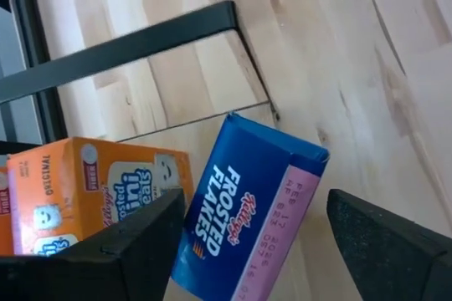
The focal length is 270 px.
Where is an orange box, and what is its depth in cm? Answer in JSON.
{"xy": [84, 180], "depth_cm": 12.5}
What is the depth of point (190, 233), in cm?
9.9
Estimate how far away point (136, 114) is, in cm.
30.3
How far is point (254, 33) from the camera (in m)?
0.274
